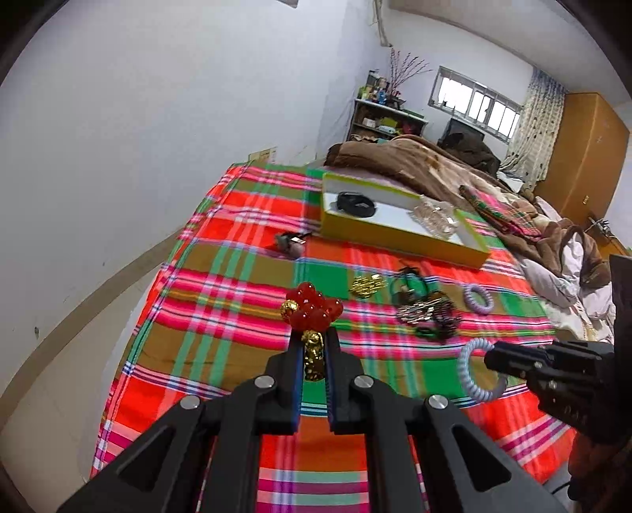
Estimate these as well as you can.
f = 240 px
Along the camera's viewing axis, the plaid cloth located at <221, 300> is 8.1 inches out.
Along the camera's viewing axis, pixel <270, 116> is 42.9 inches out.
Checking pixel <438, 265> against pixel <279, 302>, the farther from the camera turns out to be pixel <438, 265>.
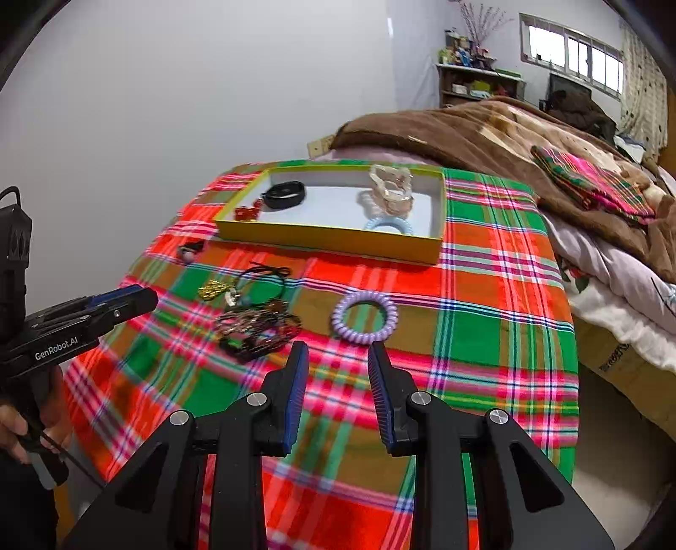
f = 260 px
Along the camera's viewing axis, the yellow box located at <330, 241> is 10.5 inches out.
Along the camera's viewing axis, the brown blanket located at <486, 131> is 20.6 inches out.
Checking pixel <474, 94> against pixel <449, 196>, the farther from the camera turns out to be pixel <474, 94>.
